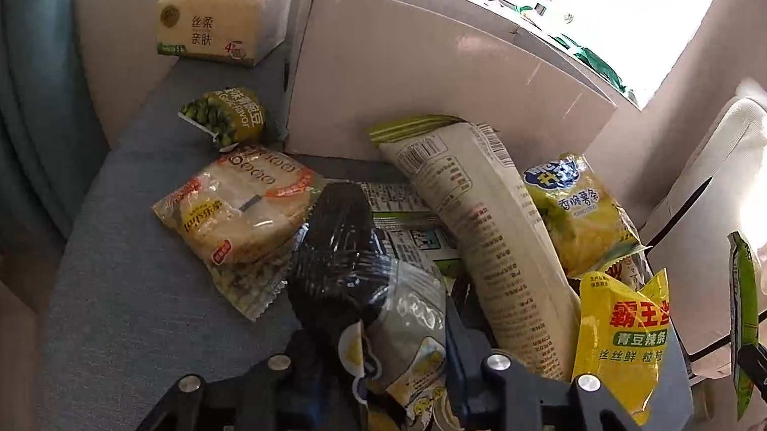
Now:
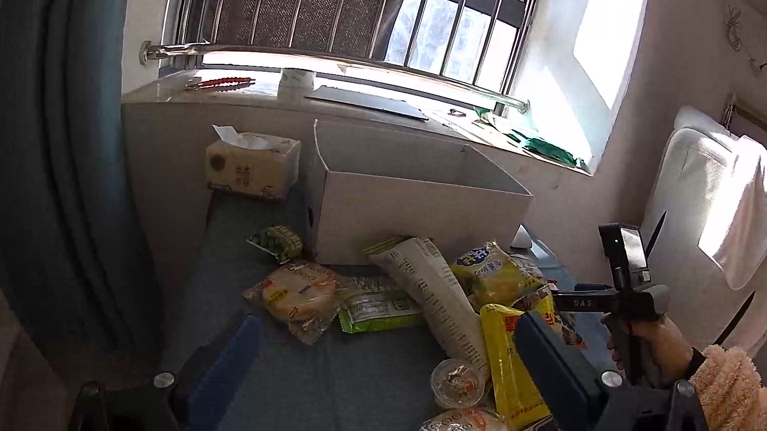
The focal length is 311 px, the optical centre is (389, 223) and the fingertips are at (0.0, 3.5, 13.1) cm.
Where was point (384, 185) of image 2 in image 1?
[414, 20]
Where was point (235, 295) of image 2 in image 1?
[145, 208]
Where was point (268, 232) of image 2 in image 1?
[210, 98]
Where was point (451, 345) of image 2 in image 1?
[513, 337]
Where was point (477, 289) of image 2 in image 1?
[557, 232]
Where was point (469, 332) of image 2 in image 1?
[551, 319]
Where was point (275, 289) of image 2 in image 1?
[201, 200]
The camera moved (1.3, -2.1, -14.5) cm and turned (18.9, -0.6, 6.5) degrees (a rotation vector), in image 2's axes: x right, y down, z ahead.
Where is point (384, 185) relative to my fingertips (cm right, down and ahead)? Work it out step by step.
In image 1: (414, 20)
Lens distortion: too large to triangulate
Estimated depth ≈ 32.5 cm
Right of the camera = (x - centre x) · depth / focal length = (384 - 389) · 32.5 / 311 = -0.5 cm
Down from the camera = (y - centre y) · depth / focal length = (185 - 223) · 32.5 / 311 = -4.0 cm
Offset = (right, down, depth) - fingertips = (-0.5, -4.0, 32.5) - (0.0, 3.5, 13.1) = (-0.5, -7.5, 19.4) cm
Is that point where the fingertips would close? no
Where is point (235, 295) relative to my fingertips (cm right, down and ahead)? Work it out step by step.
In image 1: (145, 208)
Lens distortion: too large to triangulate
Estimated depth ≈ 28.4 cm
Right of the camera ≈ -15.8 cm
Down from the camera ≈ 7.3 cm
Offset = (right, down, depth) - fingertips = (-15.8, 7.3, 28.4) - (0.0, 3.5, 13.1) = (-15.8, 3.8, 15.3) cm
Is that point where the fingertips would close? no
